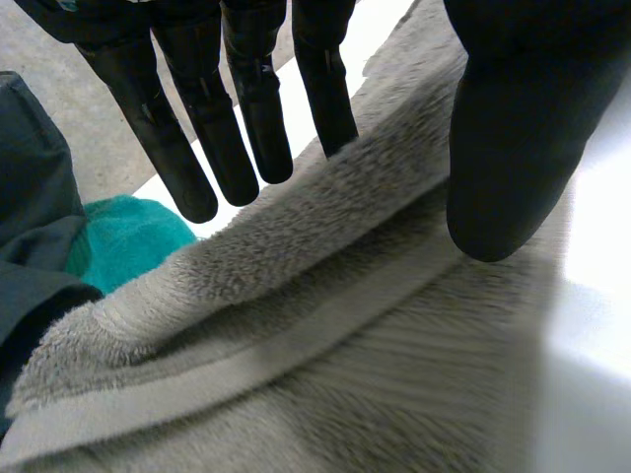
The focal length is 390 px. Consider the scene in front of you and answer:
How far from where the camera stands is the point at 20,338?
7.41 inches

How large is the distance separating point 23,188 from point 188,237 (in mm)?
142

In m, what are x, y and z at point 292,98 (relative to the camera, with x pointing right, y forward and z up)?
(-0.028, 0.442, 0.162)

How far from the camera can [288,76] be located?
563 mm

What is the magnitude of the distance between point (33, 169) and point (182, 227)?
0.127m

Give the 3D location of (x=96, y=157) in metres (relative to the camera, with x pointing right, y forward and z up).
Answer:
(-0.319, 0.556, 0.120)

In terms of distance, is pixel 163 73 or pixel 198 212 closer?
pixel 198 212

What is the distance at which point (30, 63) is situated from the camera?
1.626 ft

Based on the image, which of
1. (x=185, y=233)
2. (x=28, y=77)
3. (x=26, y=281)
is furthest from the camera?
(x=28, y=77)

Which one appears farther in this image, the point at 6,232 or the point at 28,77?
the point at 28,77

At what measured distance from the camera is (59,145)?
30.9 cm

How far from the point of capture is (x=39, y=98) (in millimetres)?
507

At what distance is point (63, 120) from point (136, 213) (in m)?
0.287

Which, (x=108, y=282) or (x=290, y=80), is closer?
(x=108, y=282)

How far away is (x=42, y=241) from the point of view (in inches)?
10.21

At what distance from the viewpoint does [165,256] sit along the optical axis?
25.6 cm

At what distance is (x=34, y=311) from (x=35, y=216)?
0.142 metres

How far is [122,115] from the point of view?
1.854ft

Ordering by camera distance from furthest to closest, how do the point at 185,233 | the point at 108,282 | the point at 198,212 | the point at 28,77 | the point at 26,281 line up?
the point at 28,77, the point at 185,233, the point at 108,282, the point at 26,281, the point at 198,212

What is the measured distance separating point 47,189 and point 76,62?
314mm

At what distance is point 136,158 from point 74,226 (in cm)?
32.3

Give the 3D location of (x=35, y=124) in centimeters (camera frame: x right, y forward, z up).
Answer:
(-21.3, 29.1, 8.8)

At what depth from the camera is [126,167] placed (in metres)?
0.580
